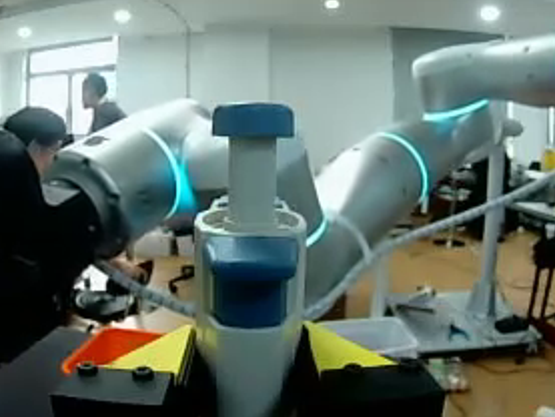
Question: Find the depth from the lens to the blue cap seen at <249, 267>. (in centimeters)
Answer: 8.9

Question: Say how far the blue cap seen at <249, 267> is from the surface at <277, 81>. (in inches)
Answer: 207.0

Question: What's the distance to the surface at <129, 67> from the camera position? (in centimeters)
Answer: 521.1

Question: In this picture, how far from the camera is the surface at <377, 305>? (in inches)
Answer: 78.4

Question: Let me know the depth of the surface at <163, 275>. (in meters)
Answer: 3.280

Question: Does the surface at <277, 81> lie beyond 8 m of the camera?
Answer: No.

